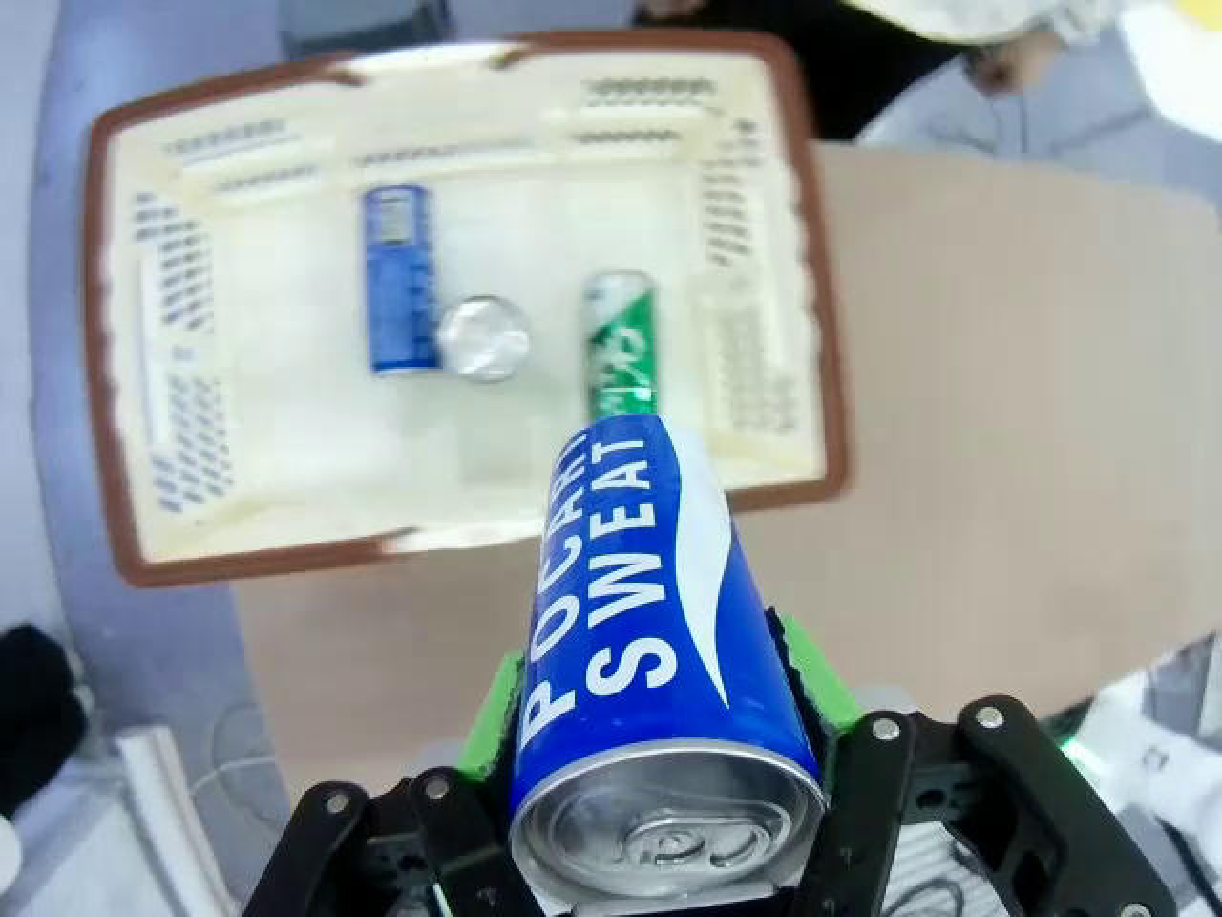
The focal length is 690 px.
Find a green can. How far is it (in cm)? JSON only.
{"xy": [621, 344], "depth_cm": 47.2}
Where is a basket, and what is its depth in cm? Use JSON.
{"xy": [575, 153], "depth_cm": 46.8}
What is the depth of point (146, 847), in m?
1.259
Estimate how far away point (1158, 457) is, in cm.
65.5
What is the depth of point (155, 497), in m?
0.317
